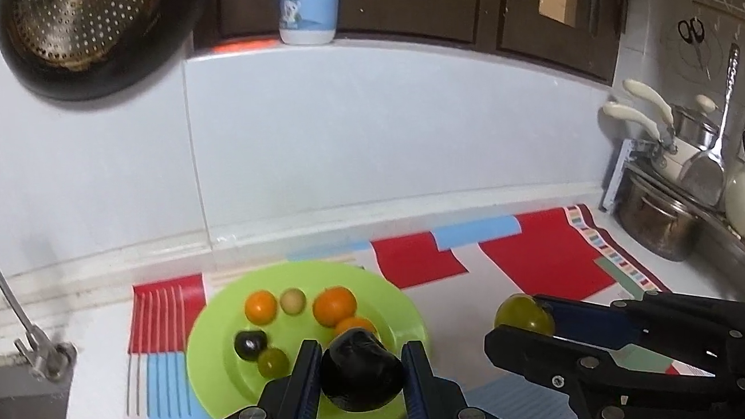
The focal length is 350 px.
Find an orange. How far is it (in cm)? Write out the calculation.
Pixel: (335, 302)
Edge pixels: (314, 317), (353, 294)
Apparent size = sqrt((353 - 314)^2 + (317 - 294)^2) = 45 px
Physical size: about 4.1 cm
Depth = focal length * physical size / apparent size = 350 * 4.1 / 45 = 31.9 cm
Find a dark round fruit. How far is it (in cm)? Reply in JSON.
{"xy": [360, 375], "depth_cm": 10.4}
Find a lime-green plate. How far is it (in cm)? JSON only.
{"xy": [227, 383], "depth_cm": 26.4}
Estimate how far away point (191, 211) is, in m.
0.342
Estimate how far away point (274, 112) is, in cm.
31.5
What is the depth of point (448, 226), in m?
0.465
